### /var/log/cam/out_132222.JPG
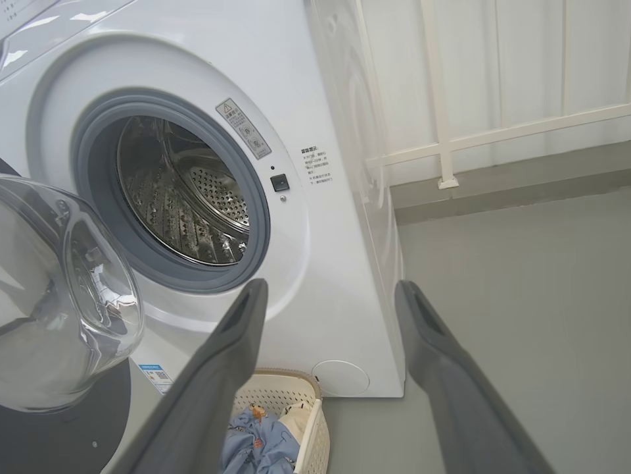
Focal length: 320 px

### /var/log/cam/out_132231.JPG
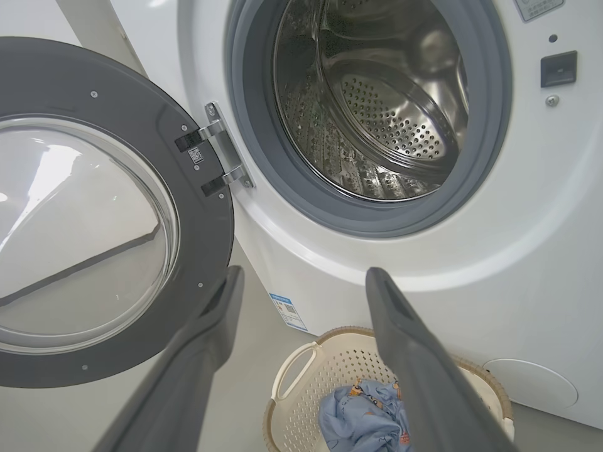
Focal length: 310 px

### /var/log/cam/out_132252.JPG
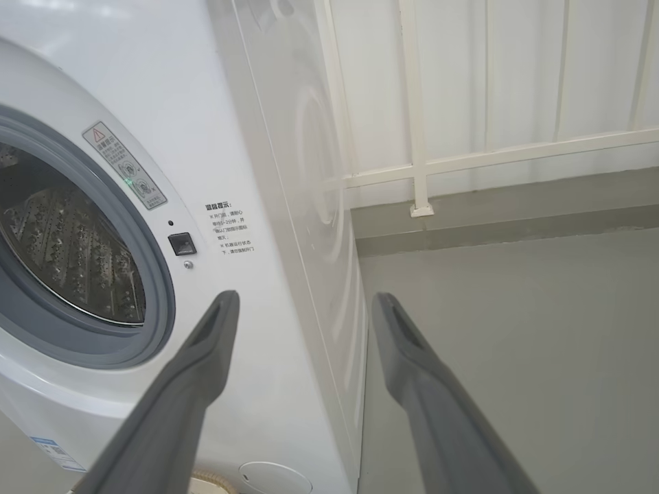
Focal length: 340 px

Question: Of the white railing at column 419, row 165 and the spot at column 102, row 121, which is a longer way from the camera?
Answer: The white railing at column 419, row 165.

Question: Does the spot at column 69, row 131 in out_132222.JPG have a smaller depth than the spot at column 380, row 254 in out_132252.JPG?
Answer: Yes.

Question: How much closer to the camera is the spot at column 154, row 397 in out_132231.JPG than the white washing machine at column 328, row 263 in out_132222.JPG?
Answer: 16.3 inches.

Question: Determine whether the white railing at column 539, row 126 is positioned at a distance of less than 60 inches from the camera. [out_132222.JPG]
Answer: Yes.

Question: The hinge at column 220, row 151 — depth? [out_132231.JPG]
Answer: ~19.6 inches.

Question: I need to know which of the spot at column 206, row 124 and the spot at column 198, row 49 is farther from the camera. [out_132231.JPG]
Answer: The spot at column 206, row 124.

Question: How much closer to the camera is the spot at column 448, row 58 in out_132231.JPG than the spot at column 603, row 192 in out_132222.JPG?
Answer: 18.0 inches.

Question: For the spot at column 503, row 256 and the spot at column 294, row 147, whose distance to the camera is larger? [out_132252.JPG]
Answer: The spot at column 503, row 256.

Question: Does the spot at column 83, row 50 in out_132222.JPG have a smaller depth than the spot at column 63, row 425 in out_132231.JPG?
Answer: Yes.

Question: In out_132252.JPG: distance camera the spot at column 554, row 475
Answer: ~19.2 inches.

